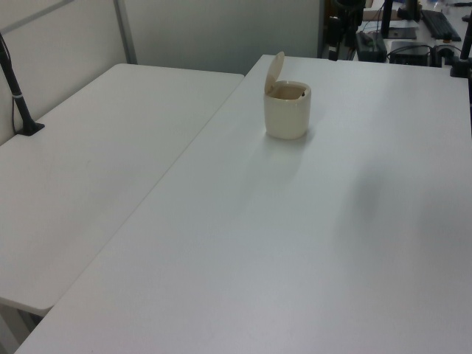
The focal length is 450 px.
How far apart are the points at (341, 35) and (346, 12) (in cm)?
4.8
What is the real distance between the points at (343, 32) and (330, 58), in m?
0.07
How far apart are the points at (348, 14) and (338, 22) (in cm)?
4.8
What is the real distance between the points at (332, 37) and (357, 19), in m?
0.08
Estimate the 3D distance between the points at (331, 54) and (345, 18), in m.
0.08
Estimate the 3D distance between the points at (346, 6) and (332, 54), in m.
0.11
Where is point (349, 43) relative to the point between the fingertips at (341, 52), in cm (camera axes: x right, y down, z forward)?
2.5, -2.8, 2.4
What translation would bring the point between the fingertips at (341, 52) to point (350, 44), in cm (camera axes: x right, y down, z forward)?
2.9, -2.6, 2.2
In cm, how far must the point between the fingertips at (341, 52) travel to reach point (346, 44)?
4.5
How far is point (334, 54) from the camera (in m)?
1.02
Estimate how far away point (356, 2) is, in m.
0.96
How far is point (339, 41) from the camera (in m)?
1.00
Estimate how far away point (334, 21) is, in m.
0.97
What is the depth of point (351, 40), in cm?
109.0
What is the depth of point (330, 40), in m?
1.00
